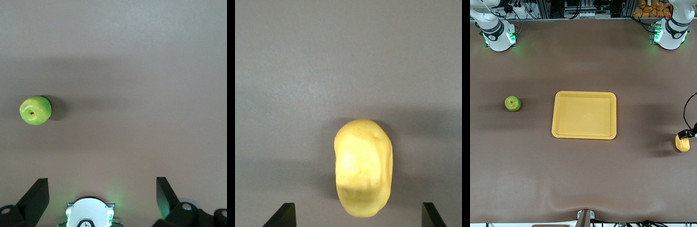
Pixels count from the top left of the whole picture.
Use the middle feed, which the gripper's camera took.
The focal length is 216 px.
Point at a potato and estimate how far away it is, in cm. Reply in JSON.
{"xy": [362, 168], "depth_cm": 18.5}
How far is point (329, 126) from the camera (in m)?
0.231
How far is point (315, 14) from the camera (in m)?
0.217
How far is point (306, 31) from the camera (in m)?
0.219
